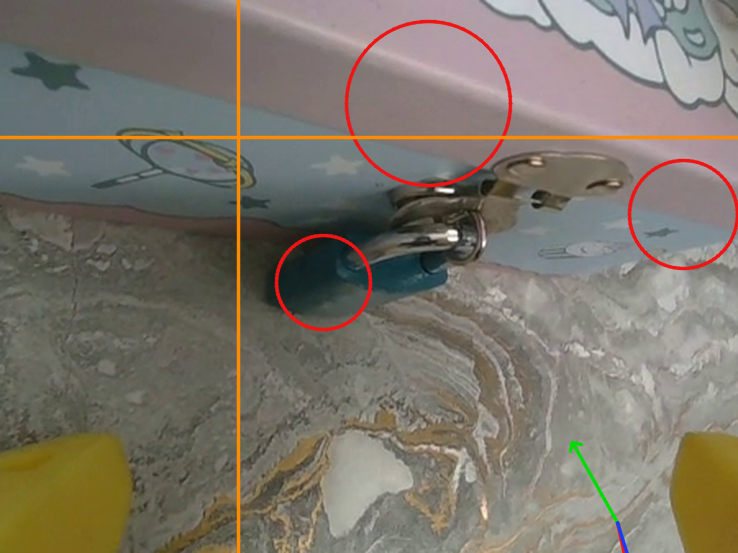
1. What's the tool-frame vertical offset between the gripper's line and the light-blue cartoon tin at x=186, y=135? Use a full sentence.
From the hand camera's perspective, the light-blue cartoon tin at x=186, y=135 is offset from the gripper centerline by 0.050 meters up.
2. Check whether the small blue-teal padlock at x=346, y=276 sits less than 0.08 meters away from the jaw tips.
yep
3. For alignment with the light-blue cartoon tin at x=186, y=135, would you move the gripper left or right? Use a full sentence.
Compared with the jaws, the light-blue cartoon tin at x=186, y=135 is off to the left.
